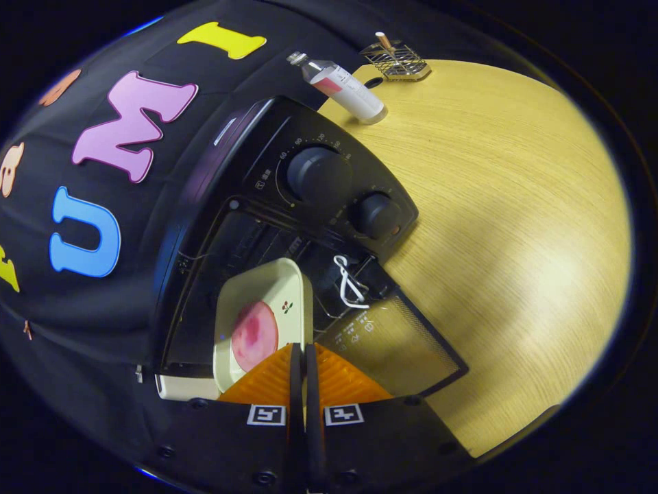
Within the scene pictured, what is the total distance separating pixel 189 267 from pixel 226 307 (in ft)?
0.379

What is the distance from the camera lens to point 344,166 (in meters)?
0.120

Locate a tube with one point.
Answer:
[346,88]

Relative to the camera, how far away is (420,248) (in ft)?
0.745

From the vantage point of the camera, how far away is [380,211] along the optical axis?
6.01 inches

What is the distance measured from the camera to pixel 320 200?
0.128 metres

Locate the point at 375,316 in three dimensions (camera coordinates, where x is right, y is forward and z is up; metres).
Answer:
(0.052, 0.228, -0.085)

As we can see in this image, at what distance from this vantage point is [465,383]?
141 millimetres

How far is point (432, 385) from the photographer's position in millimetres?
158

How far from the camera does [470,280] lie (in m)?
0.180

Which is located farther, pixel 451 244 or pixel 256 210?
pixel 451 244

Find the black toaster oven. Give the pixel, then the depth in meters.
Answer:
[297, 206], 0.131 meters

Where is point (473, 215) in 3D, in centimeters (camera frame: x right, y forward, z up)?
(14.8, 19.2, 3.8)

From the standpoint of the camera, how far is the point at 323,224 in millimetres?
151

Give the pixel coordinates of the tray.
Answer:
[269, 295]

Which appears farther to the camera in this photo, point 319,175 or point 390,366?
point 390,366

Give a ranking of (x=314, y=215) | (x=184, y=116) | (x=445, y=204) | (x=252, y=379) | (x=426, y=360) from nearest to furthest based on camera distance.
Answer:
(x=252, y=379)
(x=314, y=215)
(x=426, y=360)
(x=445, y=204)
(x=184, y=116)

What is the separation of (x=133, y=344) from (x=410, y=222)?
1106 millimetres

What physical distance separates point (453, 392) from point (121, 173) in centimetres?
83.1

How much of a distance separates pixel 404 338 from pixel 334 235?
0.454ft
